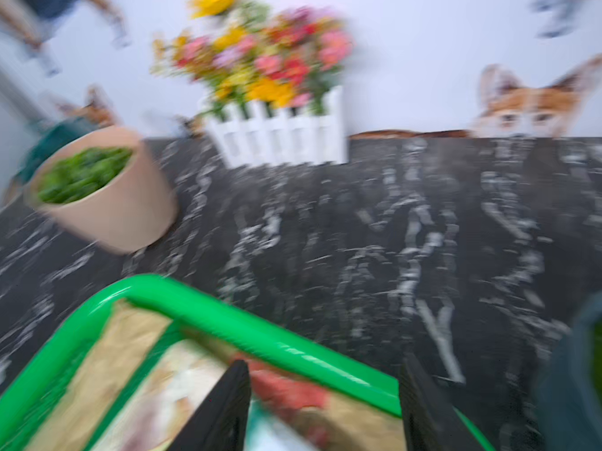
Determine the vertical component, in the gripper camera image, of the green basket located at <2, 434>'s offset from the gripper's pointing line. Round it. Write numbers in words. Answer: seventeen centimetres down
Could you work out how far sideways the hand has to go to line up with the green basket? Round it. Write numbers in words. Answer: twenty-six centimetres left
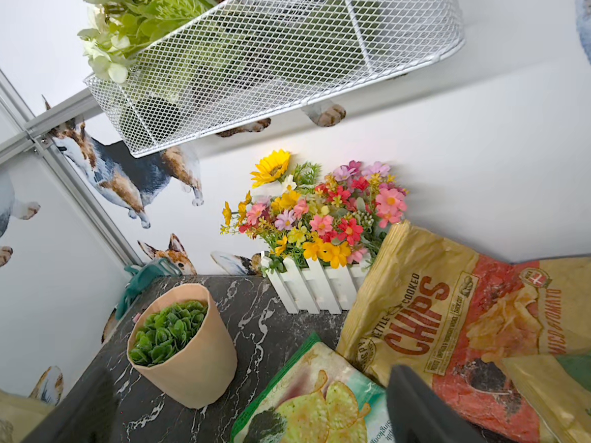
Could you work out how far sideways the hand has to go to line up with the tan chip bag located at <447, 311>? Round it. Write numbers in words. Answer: twenty-five centimetres right
